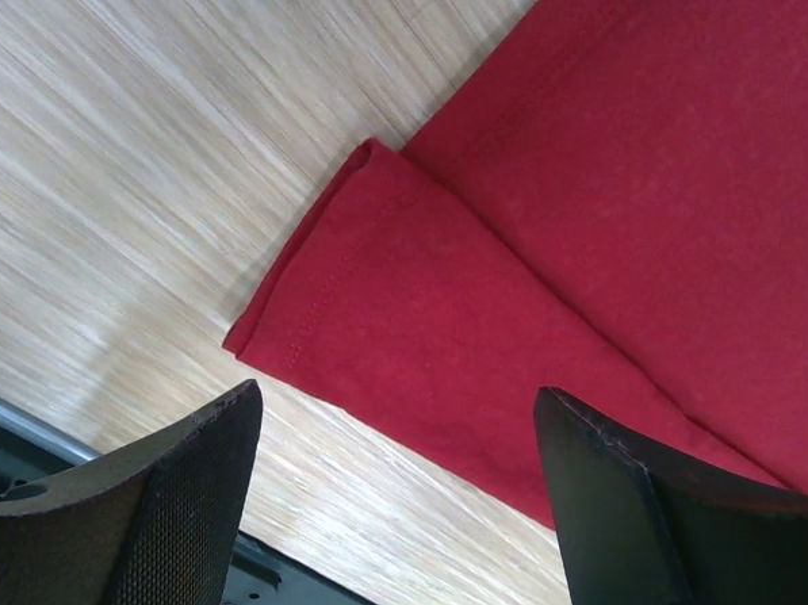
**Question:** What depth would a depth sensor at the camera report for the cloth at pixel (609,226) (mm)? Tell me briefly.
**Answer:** Around 208 mm.

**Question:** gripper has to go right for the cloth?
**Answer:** Yes

